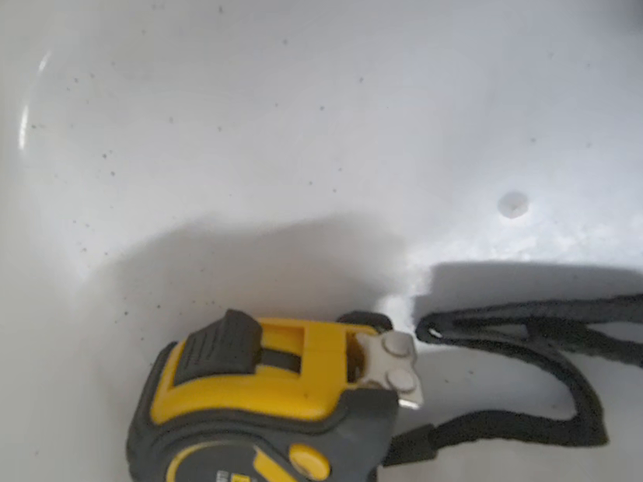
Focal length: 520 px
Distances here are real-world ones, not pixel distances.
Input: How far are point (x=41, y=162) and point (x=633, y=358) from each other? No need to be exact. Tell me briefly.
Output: Roughly 14 cm.
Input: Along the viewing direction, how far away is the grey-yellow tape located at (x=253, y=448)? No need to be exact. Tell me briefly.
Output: About 11 cm from the camera.
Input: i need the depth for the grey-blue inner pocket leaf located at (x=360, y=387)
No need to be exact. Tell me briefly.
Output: I can't see the grey-blue inner pocket leaf here.
